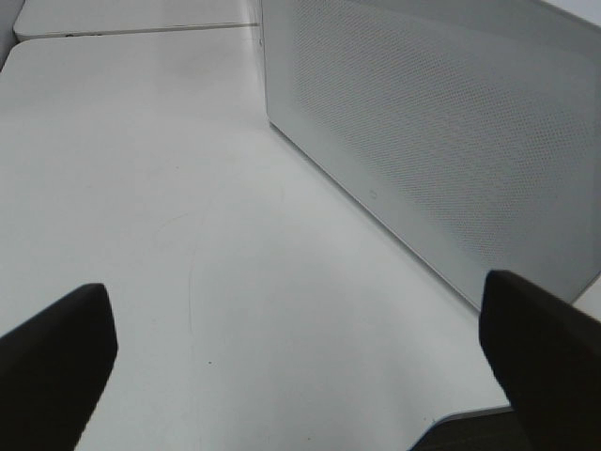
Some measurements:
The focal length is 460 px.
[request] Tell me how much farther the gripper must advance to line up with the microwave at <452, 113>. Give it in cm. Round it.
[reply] 21 cm
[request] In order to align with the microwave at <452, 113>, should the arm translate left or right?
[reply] Right
